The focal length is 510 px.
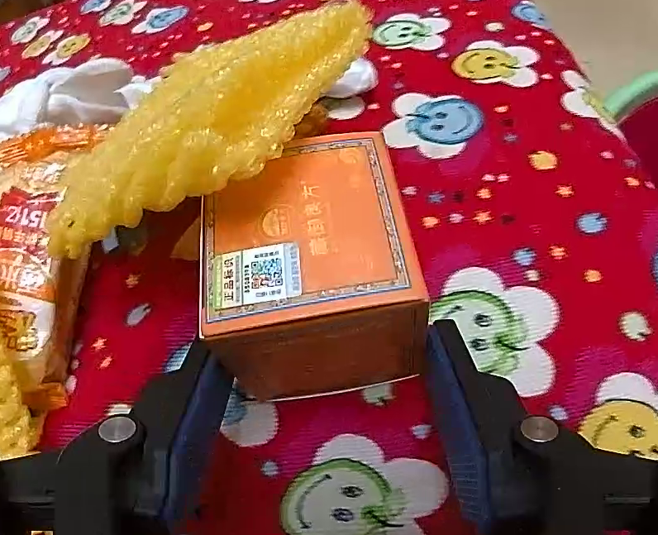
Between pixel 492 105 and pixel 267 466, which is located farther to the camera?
pixel 492 105

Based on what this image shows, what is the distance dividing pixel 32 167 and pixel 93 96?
0.04m

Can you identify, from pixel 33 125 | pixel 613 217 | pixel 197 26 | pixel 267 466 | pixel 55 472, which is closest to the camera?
pixel 55 472

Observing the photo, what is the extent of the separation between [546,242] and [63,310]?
0.15m

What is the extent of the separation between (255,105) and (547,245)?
9.5 cm

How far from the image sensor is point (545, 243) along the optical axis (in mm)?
144

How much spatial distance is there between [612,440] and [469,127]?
11.9 centimetres

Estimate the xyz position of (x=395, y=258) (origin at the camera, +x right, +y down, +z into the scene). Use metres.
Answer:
(0.013, -0.002, 0.096)

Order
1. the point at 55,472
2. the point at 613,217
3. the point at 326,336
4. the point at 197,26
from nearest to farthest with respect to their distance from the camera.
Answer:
the point at 55,472 < the point at 326,336 < the point at 613,217 < the point at 197,26

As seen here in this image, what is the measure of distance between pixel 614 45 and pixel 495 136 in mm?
1228

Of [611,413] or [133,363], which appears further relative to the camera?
[133,363]

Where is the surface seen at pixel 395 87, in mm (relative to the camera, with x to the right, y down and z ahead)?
(27, -73, 199)

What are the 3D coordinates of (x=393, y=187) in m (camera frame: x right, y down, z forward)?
(0.013, -0.017, 0.105)

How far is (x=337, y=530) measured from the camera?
110 mm

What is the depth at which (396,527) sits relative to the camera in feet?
0.35

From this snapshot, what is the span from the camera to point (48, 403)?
13.7 centimetres

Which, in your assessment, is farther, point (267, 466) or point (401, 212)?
point (267, 466)

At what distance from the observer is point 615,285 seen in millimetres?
131

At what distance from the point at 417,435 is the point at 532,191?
0.09m

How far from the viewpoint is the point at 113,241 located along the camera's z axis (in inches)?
6.97

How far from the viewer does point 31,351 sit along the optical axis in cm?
13.4

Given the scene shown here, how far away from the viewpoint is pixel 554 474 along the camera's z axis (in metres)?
0.07

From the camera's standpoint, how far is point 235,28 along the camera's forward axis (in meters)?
0.26
